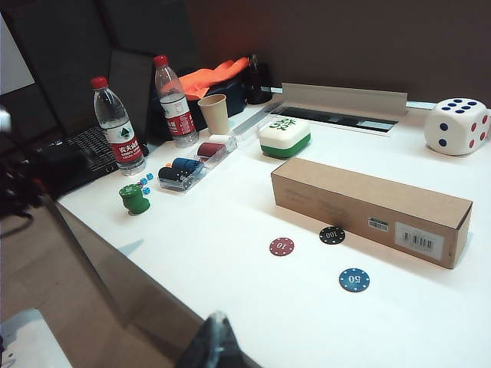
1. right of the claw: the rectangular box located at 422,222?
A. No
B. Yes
B.
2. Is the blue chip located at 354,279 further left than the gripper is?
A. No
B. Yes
A.
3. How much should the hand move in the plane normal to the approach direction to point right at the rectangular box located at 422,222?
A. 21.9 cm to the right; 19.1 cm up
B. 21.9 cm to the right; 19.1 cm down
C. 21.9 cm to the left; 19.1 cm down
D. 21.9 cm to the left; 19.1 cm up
B.
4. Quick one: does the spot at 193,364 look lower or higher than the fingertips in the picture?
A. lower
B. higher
A.
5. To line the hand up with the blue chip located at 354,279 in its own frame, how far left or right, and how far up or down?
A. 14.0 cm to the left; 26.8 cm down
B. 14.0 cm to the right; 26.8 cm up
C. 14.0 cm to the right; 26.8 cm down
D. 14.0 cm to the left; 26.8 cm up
C.
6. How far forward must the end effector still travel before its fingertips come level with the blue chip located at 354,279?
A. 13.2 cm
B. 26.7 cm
B.
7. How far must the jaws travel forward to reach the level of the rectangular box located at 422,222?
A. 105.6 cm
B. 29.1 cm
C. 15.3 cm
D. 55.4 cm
B.
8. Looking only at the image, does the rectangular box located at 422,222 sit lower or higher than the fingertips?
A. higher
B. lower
A.
